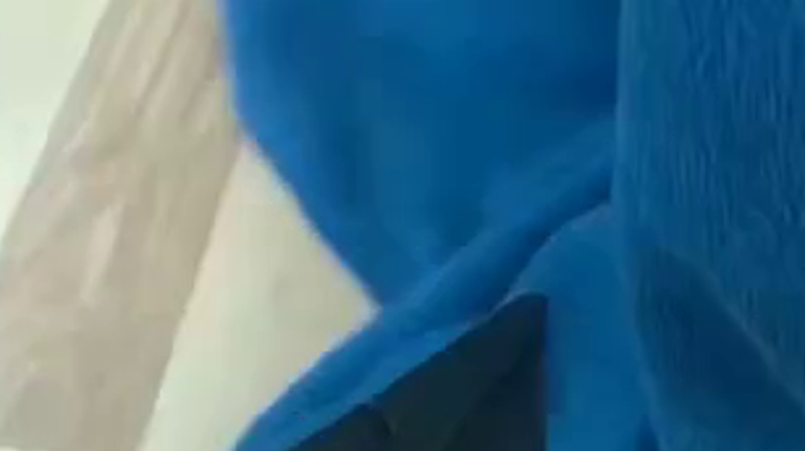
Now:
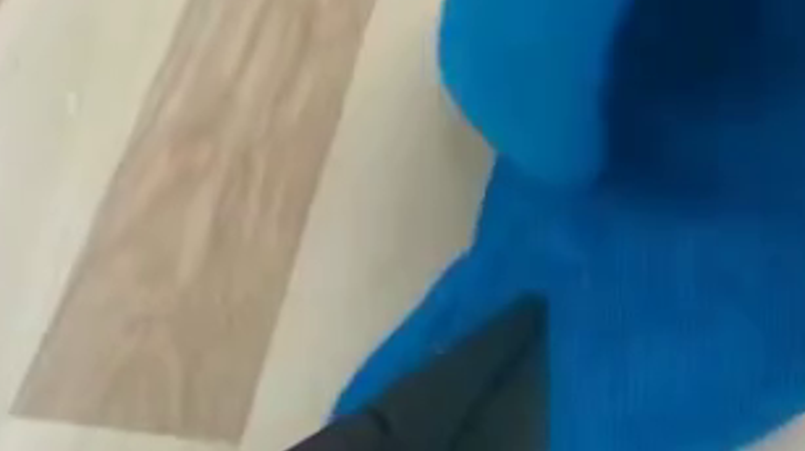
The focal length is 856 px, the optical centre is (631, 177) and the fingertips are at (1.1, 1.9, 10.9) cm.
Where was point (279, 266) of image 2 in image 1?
[180, 285]
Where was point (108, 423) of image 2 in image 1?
[9, 445]
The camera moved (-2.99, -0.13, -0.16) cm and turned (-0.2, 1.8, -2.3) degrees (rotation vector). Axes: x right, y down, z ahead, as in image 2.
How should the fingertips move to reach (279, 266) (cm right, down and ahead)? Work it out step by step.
In image 1: (180, 285)
Lens distortion: small
With the camera's turn undone = (180, 285) rotated by (0.2, -1.8, 2.3) degrees = (141, 265)
Disparity in x = 141 − 279 = -138 px
Pixels from centre = 141 − 631 = -490 px
Depth = (focal length × move right − pixels from centre × move ahead) / disparity = (856 × (-2.99) − (-490) × (-0.16)) / (-138) = (-2559.44 − 78.4) / (-138) = -2637.84 / (-138) = 19.1 cm
Right of the camera = (x − centre x) × depth / focal length = (279 − 631) × 19.1 / 856 = -7.9 cm
Down from the camera = (y − centre y) × depth / focal length = (266 − 177) × 19.1 / 856 = 2.0 cm
From the fingertips = (right, down, depth) − fingertips = (-7.9, 2.0, 19.1) − (1.1, 1.9, 10.9) = (-9.0, 0.1, 8.2) cm
Between the fingers? no
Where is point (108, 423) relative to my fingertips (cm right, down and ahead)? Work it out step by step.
In image 1: (9, 445)
Lens distortion: small
With the camera's turn undone = (9, 445) rotated by (0.2, -1.8, 2.3) degrees = (-43, 422)
Disparity in x = -43 − 108 = -151 px
Pixels from centre = -43 − 631 = -674 px
Depth = (focal length × move right − pixels from centre × move ahead) / disparity = (856 × (-2.99) − (-674) × (-0.16)) / (-151) = (-2559.44 − 107.84) / (-151) = -2667.28 / (-151) = 17.7 cm
Right of the camera = (x − centre x) × depth / focal length = (108 − 631) × 17.7 / 856 = -10.8 cm
Down from the camera = (y − centre y) × depth / focal length = (423 − 177) × 17.7 / 856 = 5.1 cm
From the fingertips = (right, down, depth) − fingertips = (-10.8, 5.1, 17.7) − (1.1, 1.9, 10.9) = (-11.9, 3.2, 6.8) cm
Between the fingers? no
